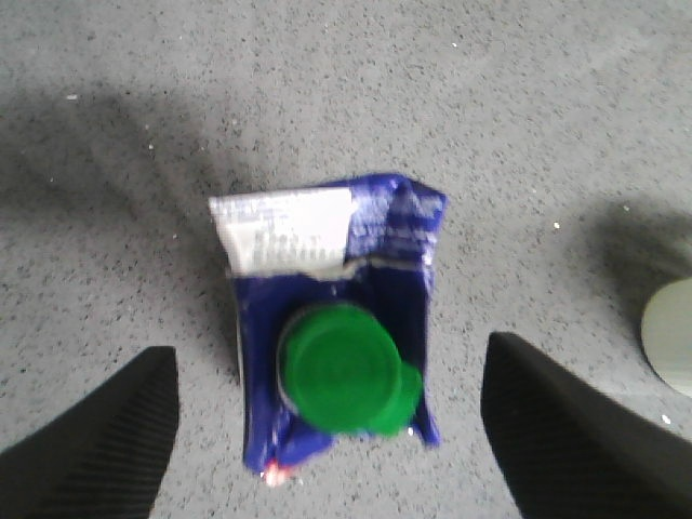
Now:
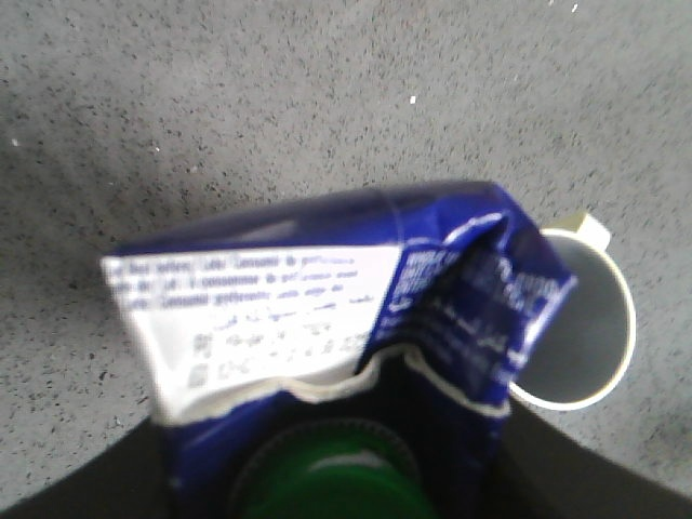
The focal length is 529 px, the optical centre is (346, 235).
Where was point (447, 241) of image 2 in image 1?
moved
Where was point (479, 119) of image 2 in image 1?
out of view
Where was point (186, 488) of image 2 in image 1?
on the gripper
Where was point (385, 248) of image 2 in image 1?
moved
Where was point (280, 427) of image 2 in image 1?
on the gripper
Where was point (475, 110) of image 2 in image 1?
out of view
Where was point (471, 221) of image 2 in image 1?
moved
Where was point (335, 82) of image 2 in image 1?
[616, 99]
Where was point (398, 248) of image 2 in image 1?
moved
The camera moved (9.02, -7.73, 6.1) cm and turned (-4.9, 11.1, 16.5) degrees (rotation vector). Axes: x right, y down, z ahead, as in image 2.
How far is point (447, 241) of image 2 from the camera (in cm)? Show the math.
In image 1: it moved, so can't triangulate
Depth by eye ≈ 7.6 cm
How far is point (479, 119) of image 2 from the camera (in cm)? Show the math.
In image 1: out of view, so can't triangulate
Depth by eye ≈ 37.9 cm
